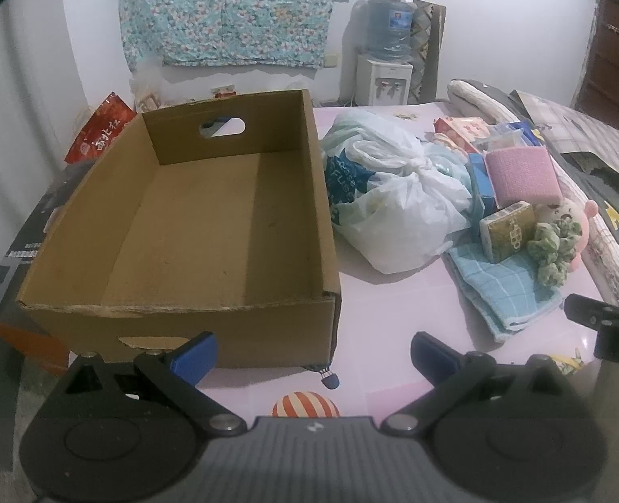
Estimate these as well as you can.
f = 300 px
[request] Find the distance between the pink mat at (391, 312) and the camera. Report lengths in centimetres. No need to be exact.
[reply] 30 cm
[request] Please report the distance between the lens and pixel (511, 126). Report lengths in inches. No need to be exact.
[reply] 16 in
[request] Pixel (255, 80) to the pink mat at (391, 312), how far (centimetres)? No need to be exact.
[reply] 183 cm
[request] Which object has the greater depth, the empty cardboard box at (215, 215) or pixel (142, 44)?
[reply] Pixel (142, 44)
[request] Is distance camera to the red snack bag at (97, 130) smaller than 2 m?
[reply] Yes
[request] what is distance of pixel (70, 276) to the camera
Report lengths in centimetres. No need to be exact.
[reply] 25 cm
